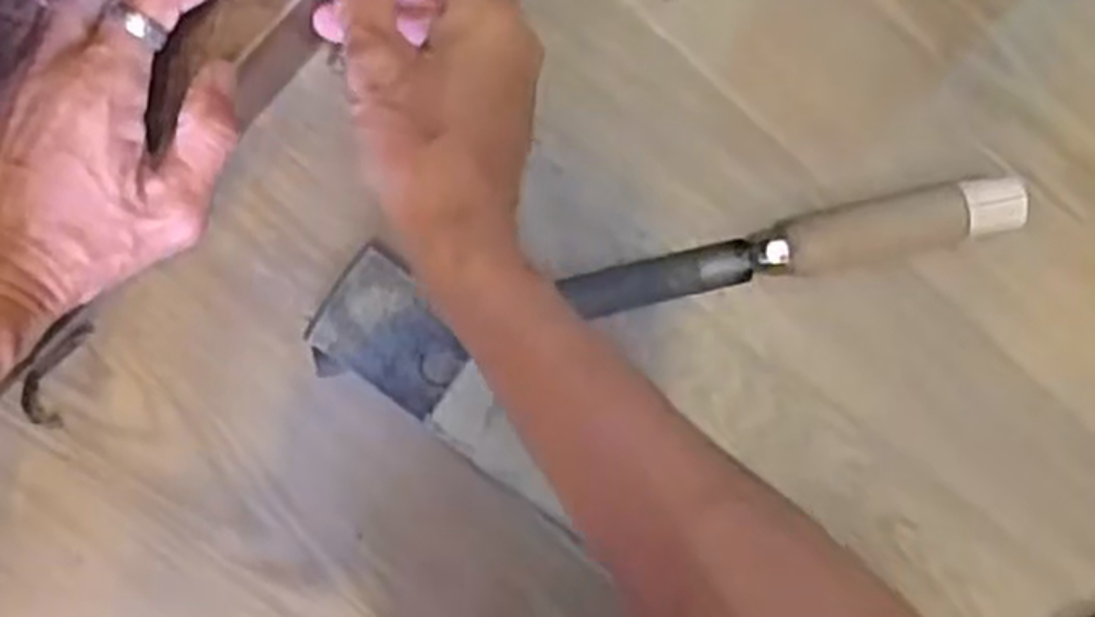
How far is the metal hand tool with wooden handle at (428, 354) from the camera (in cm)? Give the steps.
Edge pixels: (321, 304), (1022, 227)
Actual span ≈ 31.8 cm
Apparent span = √((1022 - 321)² + (304 - 227)²) = 705 px
Focal length ≈ 1130 px
Distance from the camera = focal length · actual span / apparent span = 1130 · 31.8 / 705 = 51.0 cm
